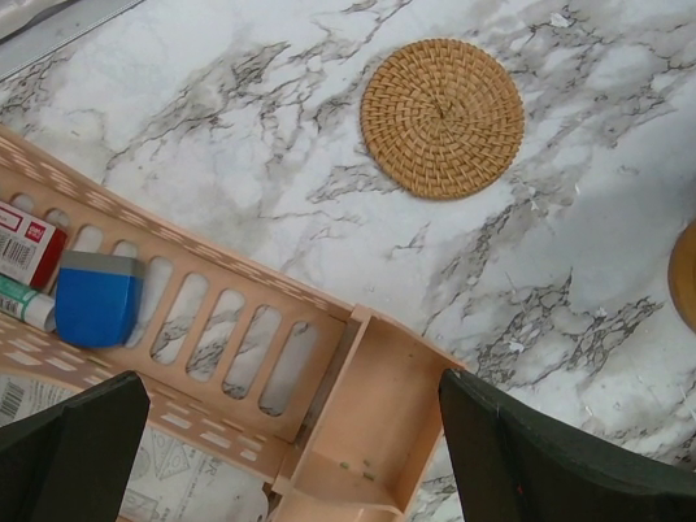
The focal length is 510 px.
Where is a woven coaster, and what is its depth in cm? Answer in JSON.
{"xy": [443, 120], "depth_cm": 30.6}
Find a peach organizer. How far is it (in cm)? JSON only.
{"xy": [339, 455], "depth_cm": 30.0}
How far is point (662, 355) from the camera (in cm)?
30.1
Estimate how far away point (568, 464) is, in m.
0.079
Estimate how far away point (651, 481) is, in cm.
6.7
